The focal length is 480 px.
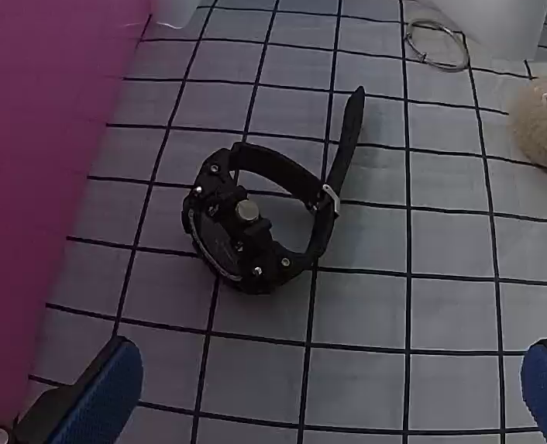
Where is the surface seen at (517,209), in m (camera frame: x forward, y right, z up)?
(0.247, 0.139, 0.007)

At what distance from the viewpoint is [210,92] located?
11.51 inches

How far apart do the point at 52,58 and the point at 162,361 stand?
15.0 centimetres

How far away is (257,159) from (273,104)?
6.8cm

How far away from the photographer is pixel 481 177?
0.258 meters

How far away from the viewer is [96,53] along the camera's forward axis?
0.802 feet

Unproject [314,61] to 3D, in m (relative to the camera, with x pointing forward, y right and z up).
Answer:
(0.303, 0.026, 0.107)

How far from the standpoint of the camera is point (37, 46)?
176mm

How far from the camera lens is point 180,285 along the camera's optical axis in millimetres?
235

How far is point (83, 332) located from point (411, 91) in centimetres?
24.1

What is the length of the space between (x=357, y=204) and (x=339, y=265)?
0.121 feet

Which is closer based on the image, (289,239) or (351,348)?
(351,348)

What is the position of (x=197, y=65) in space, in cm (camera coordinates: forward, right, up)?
(30.4, -5.3, 10.4)

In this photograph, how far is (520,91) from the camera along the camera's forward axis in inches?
9.87

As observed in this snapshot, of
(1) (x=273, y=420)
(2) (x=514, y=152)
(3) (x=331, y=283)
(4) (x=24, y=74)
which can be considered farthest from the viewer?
(2) (x=514, y=152)

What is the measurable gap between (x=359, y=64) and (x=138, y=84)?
0.149 metres

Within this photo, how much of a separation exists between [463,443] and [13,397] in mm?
215

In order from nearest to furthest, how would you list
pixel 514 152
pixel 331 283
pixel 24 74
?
pixel 24 74, pixel 331 283, pixel 514 152

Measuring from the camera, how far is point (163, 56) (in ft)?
1.019

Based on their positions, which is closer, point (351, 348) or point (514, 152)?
point (351, 348)

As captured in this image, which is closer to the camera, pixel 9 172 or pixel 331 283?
pixel 9 172

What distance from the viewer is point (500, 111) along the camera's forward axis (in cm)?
28.1

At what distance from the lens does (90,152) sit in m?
0.262
